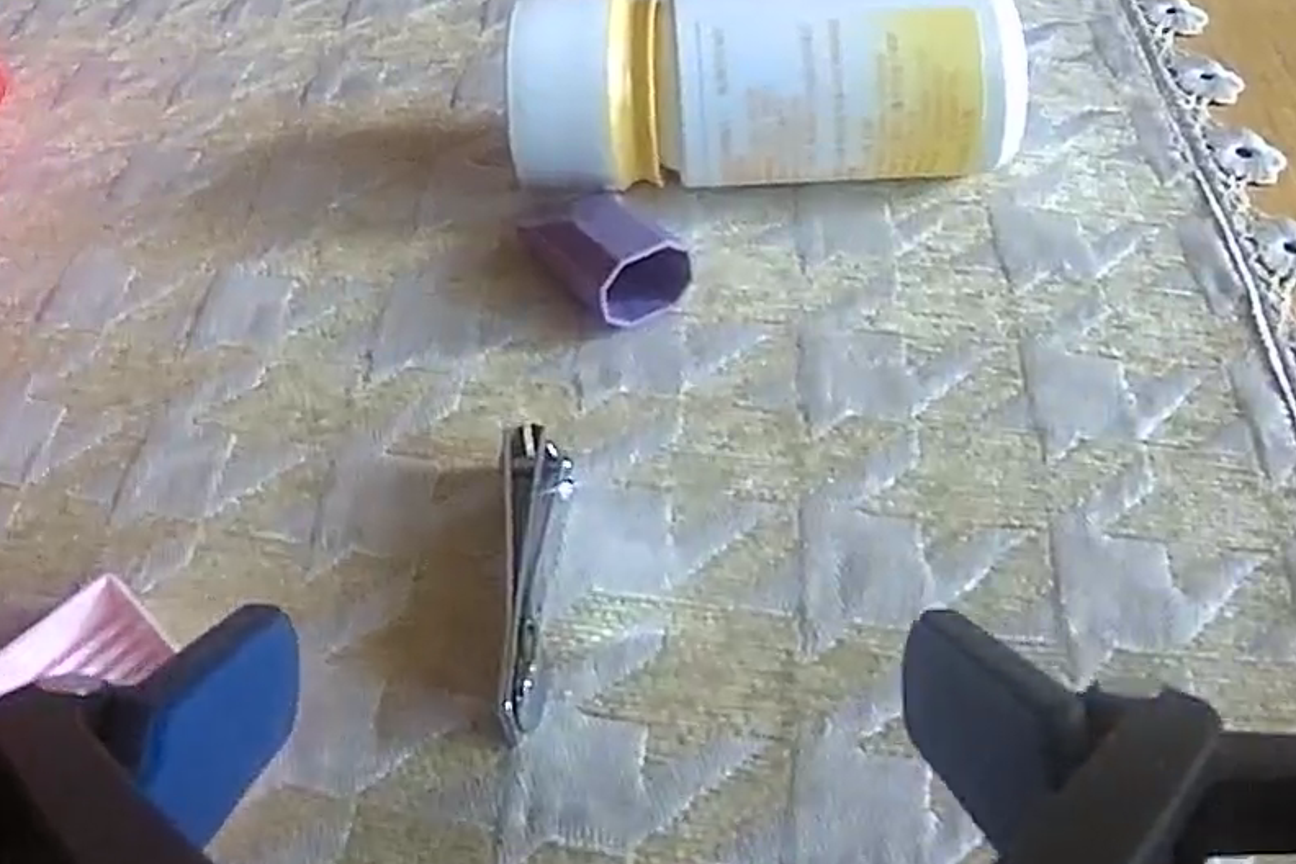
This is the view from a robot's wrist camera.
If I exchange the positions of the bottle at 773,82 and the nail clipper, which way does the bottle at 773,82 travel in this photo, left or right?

left

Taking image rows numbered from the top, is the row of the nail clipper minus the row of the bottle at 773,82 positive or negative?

positive

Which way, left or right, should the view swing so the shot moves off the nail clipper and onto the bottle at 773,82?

right

